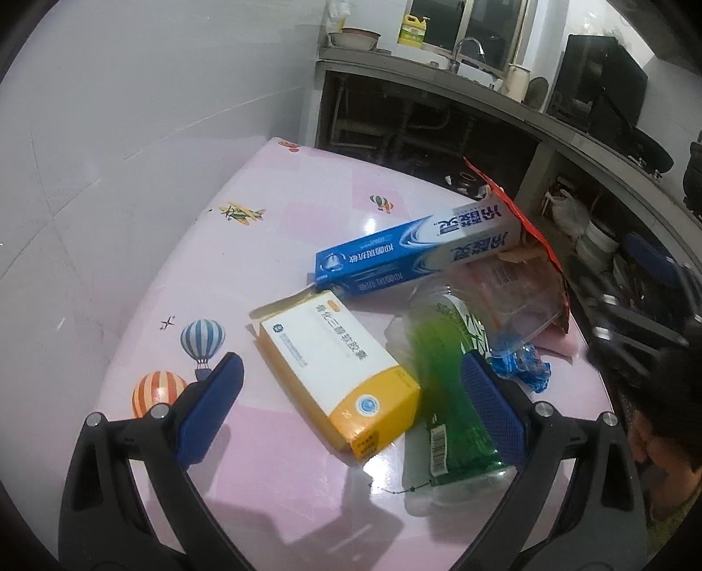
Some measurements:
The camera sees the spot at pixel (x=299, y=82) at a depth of 27.7 inches.
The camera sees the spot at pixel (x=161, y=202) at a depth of 10.1 inches.
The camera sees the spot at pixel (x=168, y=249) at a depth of 11.5 inches.
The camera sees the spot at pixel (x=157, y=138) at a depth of 8.2 inches.
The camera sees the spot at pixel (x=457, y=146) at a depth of 50.5 inches.
